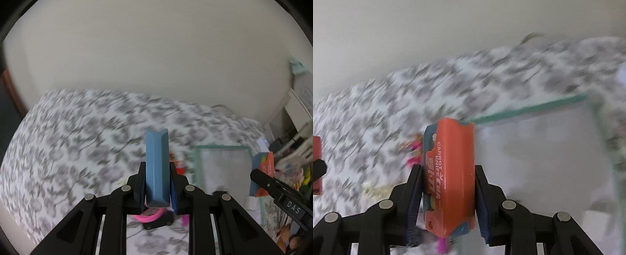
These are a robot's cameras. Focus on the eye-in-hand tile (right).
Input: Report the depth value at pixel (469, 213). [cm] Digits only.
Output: 9.2
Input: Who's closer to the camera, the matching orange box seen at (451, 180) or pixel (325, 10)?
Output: matching orange box seen at (451, 180)
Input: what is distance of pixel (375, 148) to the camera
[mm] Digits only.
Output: 388
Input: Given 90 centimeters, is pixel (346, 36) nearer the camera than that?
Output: yes
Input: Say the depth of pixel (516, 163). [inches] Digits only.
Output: 10.9
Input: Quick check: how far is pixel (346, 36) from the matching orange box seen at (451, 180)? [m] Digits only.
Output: 0.598
